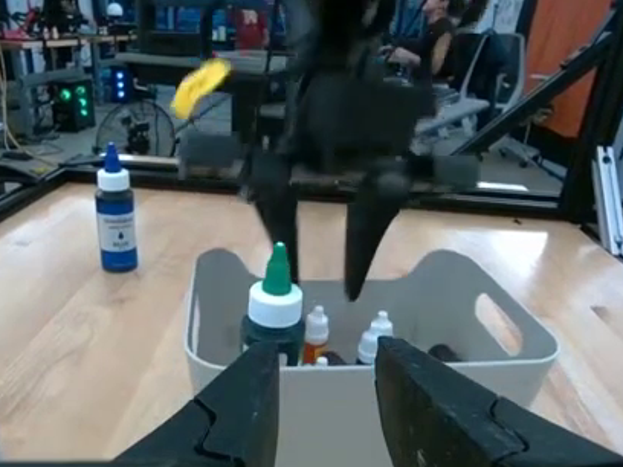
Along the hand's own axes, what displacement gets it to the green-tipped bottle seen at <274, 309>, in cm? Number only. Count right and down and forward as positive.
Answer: (-1, 5, 12)
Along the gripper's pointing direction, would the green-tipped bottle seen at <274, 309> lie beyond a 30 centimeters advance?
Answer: No
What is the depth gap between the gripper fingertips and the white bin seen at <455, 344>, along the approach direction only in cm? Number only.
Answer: 20
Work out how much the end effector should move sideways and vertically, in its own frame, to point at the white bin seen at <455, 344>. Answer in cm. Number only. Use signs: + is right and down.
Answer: (11, 11)
